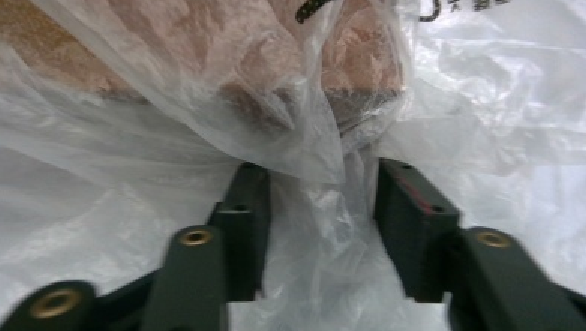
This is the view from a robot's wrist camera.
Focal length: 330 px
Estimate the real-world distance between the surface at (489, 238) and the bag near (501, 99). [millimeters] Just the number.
89
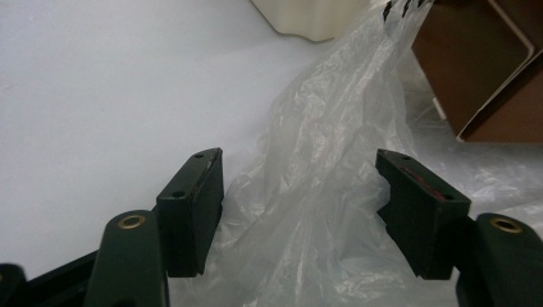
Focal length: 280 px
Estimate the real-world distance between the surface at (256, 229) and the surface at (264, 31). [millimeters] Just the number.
122
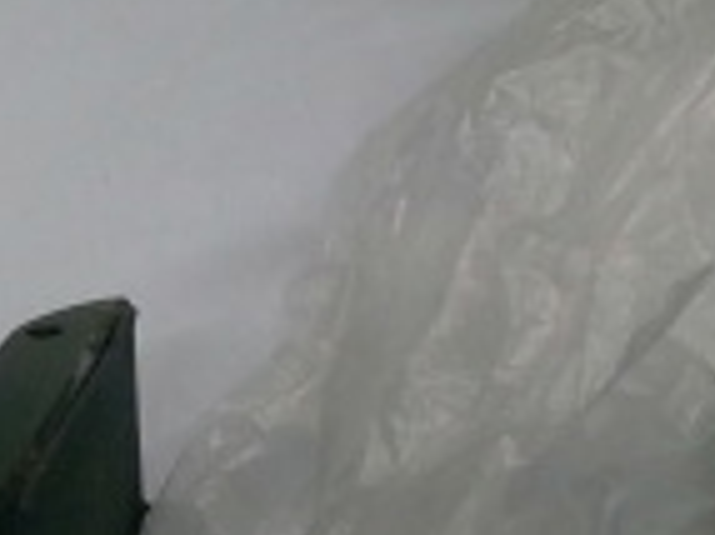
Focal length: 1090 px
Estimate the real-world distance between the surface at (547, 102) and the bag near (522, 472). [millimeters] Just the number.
55
